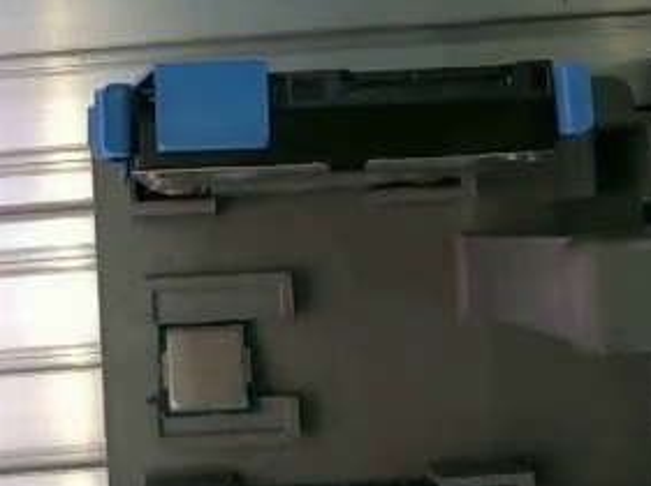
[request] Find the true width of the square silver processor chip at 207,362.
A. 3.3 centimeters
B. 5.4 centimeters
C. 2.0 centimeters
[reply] A
